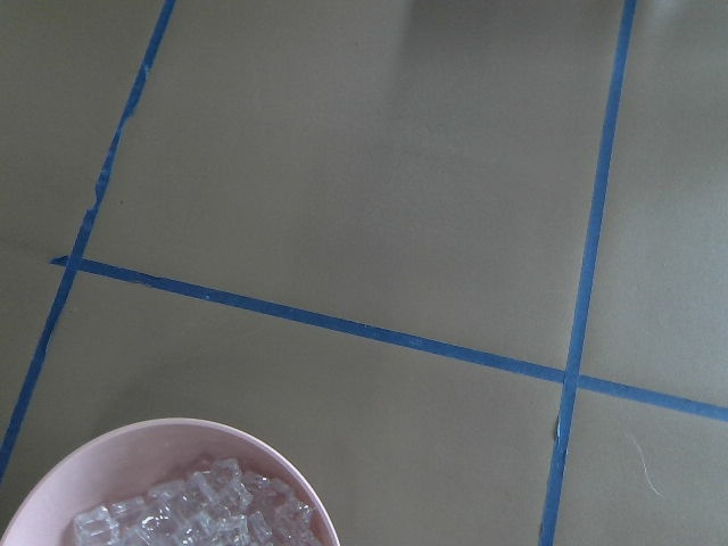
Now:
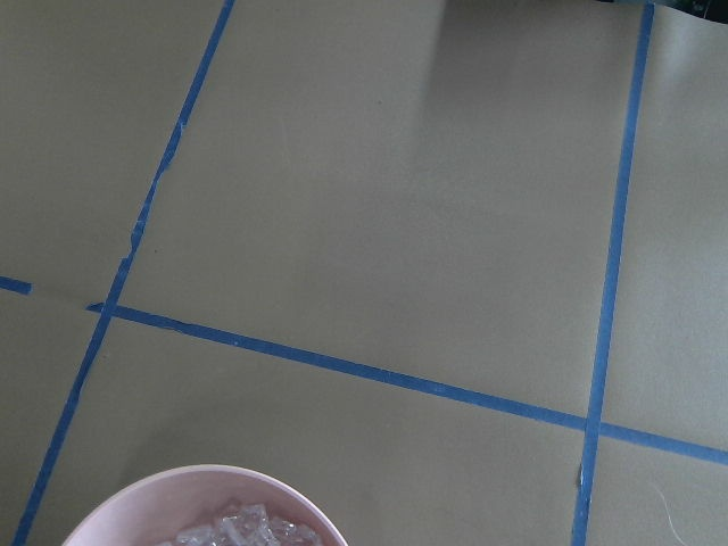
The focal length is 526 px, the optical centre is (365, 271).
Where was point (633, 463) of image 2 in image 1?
[610, 415]
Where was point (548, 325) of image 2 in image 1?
[529, 278]
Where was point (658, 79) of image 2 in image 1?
[649, 20]
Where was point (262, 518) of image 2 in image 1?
[234, 472]
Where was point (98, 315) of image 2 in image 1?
[63, 269]
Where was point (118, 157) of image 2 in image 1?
[80, 103]
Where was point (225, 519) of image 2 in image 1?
[197, 473]
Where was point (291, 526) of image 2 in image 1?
[264, 479]
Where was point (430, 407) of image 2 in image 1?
[407, 361]
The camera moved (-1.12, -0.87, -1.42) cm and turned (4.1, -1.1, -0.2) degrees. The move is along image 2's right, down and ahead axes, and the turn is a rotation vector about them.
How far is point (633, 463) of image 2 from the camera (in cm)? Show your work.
In image 1: (610, 415)
Lens distortion: small
Corrected for the turn = (610, 415) rotated by (-4.1, 1.1, 0.2) degrees = (628, 459)
Disparity in x = 628 - 633 = -5 px, too small to triangulate
Depth ~ 39.7 cm
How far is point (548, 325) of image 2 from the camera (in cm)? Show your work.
In image 1: (529, 278)
Lens distortion: small
Corrected for the turn = (529, 278) rotated by (-4.1, 1.1, 0.2) degrees = (541, 317)
Disparity in y = 317 - 325 = -8 px, too small to triangulate
Depth ~ 42.6 cm
